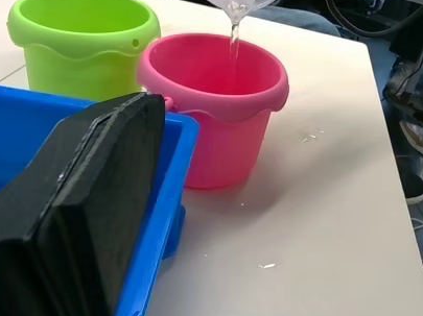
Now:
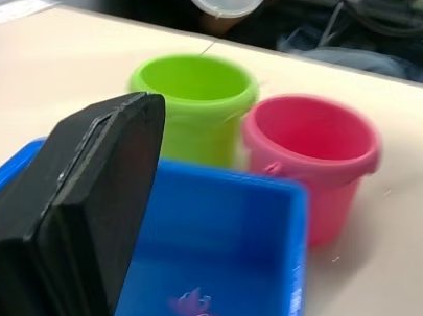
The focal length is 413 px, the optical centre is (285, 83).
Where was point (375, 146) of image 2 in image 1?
[279, 82]
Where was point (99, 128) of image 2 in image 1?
on the gripper
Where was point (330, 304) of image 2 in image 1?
[228, 245]
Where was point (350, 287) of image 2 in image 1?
[252, 229]
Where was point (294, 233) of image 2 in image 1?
[172, 164]
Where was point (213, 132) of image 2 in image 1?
[107, 71]
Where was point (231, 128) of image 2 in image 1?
[128, 67]
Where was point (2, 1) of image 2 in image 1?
out of view
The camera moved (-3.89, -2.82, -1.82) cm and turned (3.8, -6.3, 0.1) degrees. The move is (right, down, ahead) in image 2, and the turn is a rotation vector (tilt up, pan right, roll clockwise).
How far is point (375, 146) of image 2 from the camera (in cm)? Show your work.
Same point in image 1: (279, 82)
Lens distortion: small
Without the rotation = (279, 82) rotated by (-3.8, 6.3, -0.1) degrees = (325, 109)
Parallax in x = 325 - 375 = -50 px
Pixels from centre = 325 - 285 = 40 px
Depth = (focal length × move right - pixels from centre × move ahead) / parallax = (413 × (-3.89) - 40 × (-1.82)) / (-50) = (-1606.57 - (-72.8)) / (-50) = -1533.77 / (-50) = 30.7 cm
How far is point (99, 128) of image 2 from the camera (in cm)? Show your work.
Same point in image 1: it moves with the camera, so can't triangulate
Estimated depth ≈ 7.0 cm
